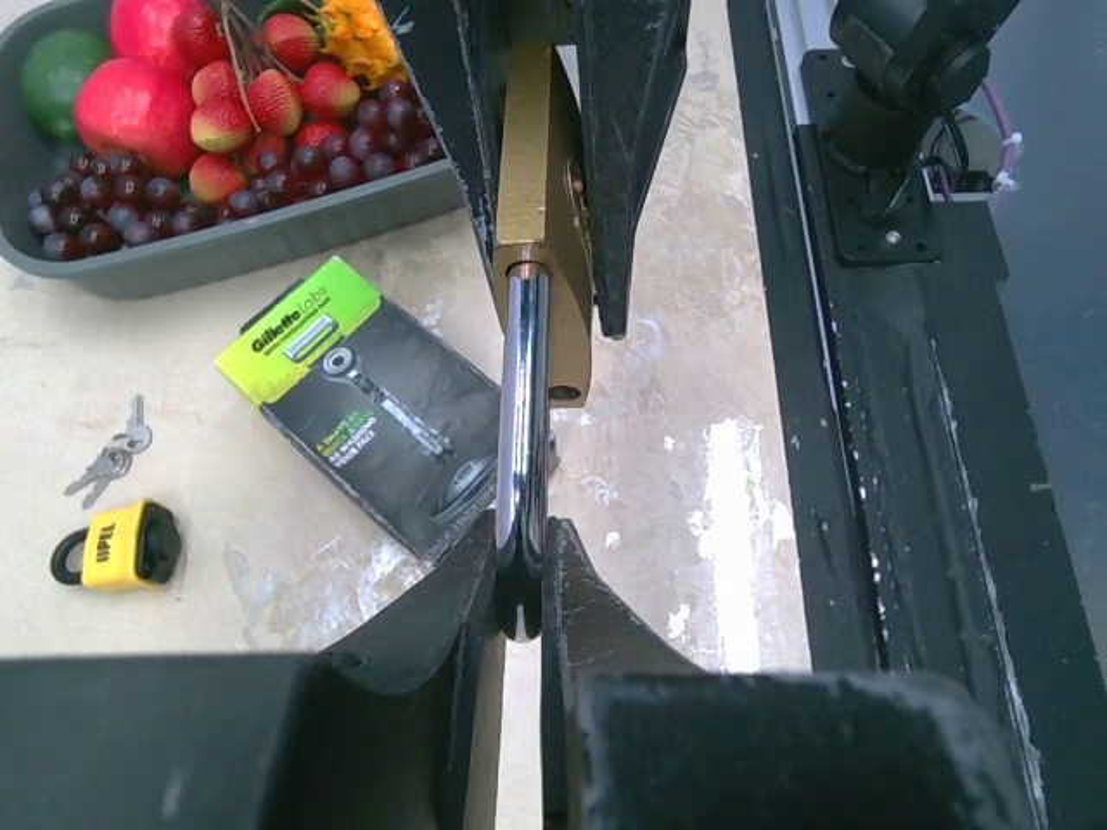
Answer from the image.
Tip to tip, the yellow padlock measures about 0.072 m.
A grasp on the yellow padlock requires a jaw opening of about 0.046 m.
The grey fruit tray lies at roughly 0.436 m from the camera.
